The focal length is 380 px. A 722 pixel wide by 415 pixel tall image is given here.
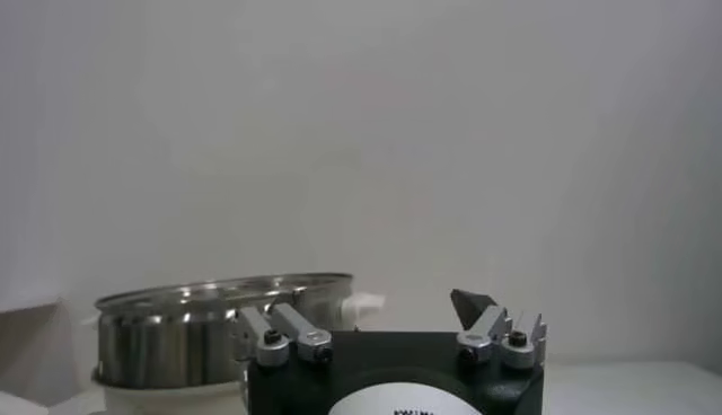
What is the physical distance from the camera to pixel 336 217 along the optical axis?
73.3cm

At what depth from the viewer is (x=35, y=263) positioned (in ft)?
2.816

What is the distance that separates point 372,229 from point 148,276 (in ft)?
1.641

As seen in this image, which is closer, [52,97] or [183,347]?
[183,347]

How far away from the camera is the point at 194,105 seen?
2.611ft

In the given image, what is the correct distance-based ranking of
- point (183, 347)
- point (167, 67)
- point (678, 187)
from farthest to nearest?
point (167, 67)
point (678, 187)
point (183, 347)

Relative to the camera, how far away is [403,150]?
2.354ft

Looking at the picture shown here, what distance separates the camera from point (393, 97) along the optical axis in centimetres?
72.5

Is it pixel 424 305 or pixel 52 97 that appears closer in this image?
pixel 424 305

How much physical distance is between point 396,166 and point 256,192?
290mm

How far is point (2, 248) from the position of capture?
879 millimetres

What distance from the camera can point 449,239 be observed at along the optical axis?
69.8cm

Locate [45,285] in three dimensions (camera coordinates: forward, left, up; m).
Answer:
(0.851, 0.733, -0.170)

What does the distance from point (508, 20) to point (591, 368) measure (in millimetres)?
652

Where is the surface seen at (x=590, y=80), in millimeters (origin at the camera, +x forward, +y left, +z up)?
(673, -408, 238)

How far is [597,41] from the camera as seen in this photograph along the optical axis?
2.213 feet

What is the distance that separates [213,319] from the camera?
33.3 centimetres

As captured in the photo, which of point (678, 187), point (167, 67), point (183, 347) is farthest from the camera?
point (167, 67)

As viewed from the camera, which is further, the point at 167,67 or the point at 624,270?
the point at 167,67

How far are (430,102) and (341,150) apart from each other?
0.195 meters

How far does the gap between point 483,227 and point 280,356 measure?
0.600 metres

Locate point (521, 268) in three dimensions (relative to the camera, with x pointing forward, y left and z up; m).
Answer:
(0.678, -0.284, -0.104)

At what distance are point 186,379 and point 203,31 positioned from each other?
29.06 inches
